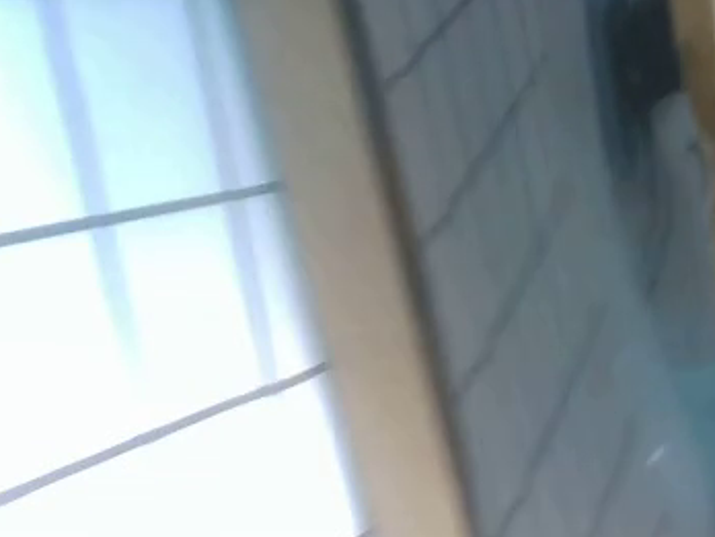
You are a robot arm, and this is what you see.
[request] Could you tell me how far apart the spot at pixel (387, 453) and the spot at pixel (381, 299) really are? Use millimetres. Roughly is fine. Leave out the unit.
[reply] 42
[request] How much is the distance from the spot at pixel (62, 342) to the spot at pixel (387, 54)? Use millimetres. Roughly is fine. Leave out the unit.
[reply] 97
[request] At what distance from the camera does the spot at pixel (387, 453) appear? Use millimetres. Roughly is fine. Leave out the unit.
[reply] 317
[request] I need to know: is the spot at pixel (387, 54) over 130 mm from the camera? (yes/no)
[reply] yes
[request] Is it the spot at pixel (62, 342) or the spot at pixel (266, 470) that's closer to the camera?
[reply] spot at pixel (62, 342)
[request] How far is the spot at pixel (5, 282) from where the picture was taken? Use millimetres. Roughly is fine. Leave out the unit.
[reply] 260
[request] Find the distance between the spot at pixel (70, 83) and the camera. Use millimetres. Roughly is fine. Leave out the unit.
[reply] 276
